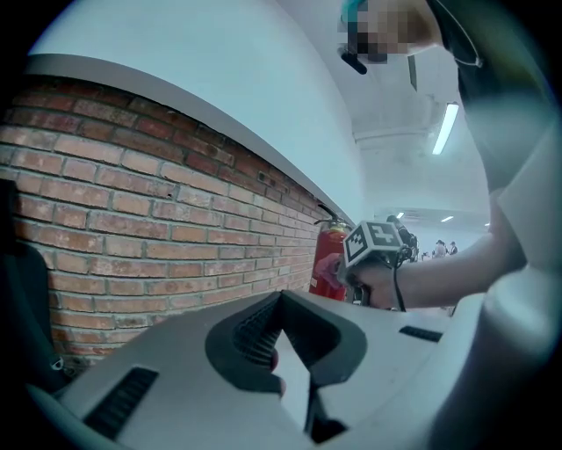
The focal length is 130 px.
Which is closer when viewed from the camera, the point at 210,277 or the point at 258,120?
the point at 258,120

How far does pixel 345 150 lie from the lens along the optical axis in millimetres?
1263

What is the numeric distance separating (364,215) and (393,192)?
1043 millimetres

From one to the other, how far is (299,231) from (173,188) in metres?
0.723

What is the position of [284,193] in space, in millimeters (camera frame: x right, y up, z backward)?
(25, 177, -732)

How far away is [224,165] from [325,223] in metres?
0.425

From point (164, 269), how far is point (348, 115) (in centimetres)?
255.3

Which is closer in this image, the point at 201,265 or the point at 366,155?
the point at 201,265

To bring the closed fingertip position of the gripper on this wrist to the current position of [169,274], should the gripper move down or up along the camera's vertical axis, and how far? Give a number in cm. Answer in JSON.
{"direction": "down", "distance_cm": 9.8}

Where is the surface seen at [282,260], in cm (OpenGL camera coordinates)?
(1.1, -20.5, -75.4)

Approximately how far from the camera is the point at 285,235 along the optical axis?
764 mm

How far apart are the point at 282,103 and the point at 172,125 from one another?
0.425 m

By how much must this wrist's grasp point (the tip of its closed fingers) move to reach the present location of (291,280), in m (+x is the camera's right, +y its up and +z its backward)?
(0.063, -0.316, -0.732)

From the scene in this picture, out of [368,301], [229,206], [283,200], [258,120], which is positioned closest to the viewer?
[368,301]

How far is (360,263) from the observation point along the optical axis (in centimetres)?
20.0

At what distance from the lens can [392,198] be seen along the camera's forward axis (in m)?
2.778

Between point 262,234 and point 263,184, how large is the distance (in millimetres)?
236

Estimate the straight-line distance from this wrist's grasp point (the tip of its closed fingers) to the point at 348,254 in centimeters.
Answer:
16.1

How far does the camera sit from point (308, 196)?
94.5 centimetres

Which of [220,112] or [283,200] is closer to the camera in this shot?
[220,112]

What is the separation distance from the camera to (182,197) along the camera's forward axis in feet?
1.144

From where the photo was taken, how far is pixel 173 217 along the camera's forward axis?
1.093ft

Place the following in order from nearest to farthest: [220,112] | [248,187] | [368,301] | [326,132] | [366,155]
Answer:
[368,301] → [220,112] → [248,187] → [326,132] → [366,155]

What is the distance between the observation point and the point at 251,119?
0.345 m

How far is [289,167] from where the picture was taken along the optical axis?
571mm

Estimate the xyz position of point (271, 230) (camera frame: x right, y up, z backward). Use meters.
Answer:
(-0.044, -0.028, -0.669)

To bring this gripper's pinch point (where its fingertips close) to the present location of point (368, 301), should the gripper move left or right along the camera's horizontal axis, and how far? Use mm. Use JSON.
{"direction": "right", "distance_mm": 149}
